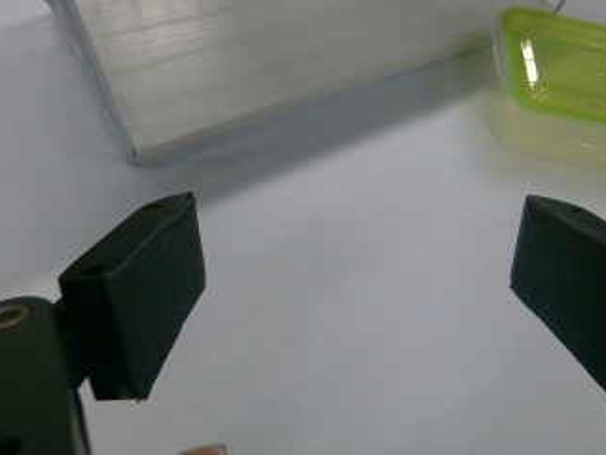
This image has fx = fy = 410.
[request] Please report the distance between the lens and pixel x=25, y=245.
[reply] Estimated at 22.4 centimeters.
[request] How far does the camera sit from pixel x=286, y=36?
[reply] Pixel x=286, y=36 sits about 30.4 centimeters away.
[request] Depth of pixel x=171, y=421 from the viewer?
[reply] It's 19.0 centimeters away.
[request] If I'm looking through this camera, how far away is pixel x=230, y=327?
[reply] 21.3 centimeters.
[request] Could you work out the distance between pixel x=286, y=36 and pixel x=152, y=353?
[reply] roughly 27.5 centimeters
[request] Less than 6 centimeters between the lens and pixel x=593, y=251? Write 1 for yes and 0 for no.
[reply] 0
[request] Let me know the depth of pixel x=53, y=186.
[reply] Pixel x=53, y=186 sits about 24.2 centimeters away.
